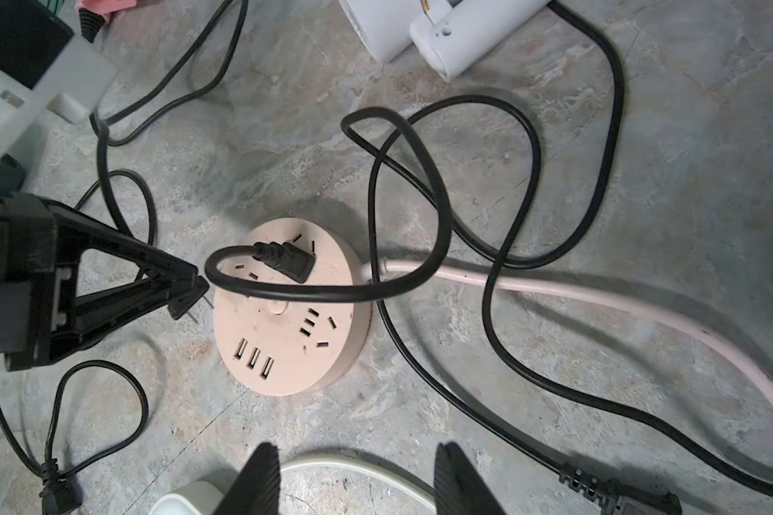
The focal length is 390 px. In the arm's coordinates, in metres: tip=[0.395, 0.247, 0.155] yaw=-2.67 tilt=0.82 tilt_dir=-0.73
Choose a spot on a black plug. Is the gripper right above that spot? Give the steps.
Black plug: pixel (283, 258)
Spot straight below the gripper: (441, 409)
Offset right in the image ≈ -0.086 m
Offset up in the image ≈ 0.084 m
Image right, in the arm's axes = (cos(yaw), sin(yaw)) = (cos(-2.67), sin(-2.67)) = (-0.891, -0.454)
Image up, in the arm's axes = (-sin(yaw), cos(yaw)) = (0.454, -0.891)
Move = offset right * image right + offset up * image up = -0.086 * (-0.891, -0.454) + 0.084 * (0.454, -0.891) = (0.115, -0.036) m
New position = tip + move = (0.395, 0.247) + (0.115, -0.036) = (0.510, 0.211) m
Distance to move = sqrt(0.115^2 + (-0.036)^2) = 0.121 m
Lined up (within 0.02 m)? 0.121 >= 0.02, so no
